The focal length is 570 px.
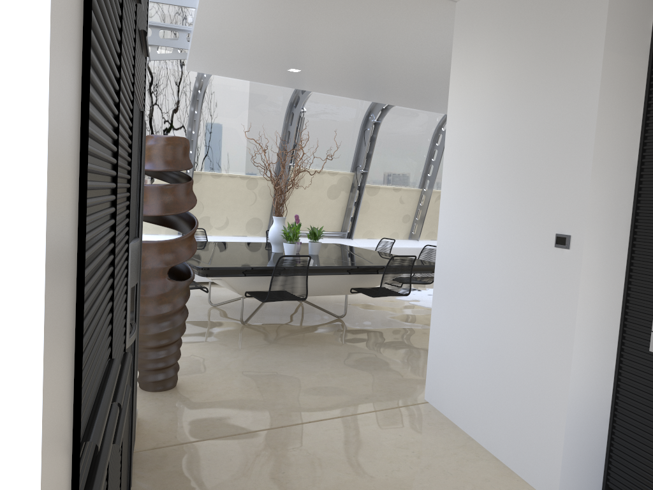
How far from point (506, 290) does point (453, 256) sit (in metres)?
0.66

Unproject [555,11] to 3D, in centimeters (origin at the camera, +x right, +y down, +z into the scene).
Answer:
(121, -124, 299)

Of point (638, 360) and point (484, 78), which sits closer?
point (638, 360)

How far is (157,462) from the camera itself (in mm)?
3027

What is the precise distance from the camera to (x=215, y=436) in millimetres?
3392

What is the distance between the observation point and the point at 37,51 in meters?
0.64

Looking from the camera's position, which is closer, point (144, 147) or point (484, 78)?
point (144, 147)

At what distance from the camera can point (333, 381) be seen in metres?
4.55

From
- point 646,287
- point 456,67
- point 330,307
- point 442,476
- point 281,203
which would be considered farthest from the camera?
point 330,307

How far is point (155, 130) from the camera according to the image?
322 inches

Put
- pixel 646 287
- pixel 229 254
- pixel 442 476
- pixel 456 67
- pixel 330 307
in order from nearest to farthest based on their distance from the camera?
1. pixel 646 287
2. pixel 442 476
3. pixel 456 67
4. pixel 229 254
5. pixel 330 307

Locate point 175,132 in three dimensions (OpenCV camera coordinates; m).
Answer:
(-2.22, -1.66, 8.33)

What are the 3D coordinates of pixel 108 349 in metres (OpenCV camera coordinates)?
(-0.57, 0.27, 1.47)

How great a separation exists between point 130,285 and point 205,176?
268 inches

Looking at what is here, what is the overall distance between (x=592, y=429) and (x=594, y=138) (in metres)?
1.45

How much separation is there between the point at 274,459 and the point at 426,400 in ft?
4.92

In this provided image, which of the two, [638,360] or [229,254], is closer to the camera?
[638,360]

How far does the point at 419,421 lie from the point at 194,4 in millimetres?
3889

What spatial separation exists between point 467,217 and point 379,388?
1.57m

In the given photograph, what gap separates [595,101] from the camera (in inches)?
106

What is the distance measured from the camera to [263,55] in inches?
234

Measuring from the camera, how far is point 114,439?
162 cm

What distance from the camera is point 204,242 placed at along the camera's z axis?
762cm
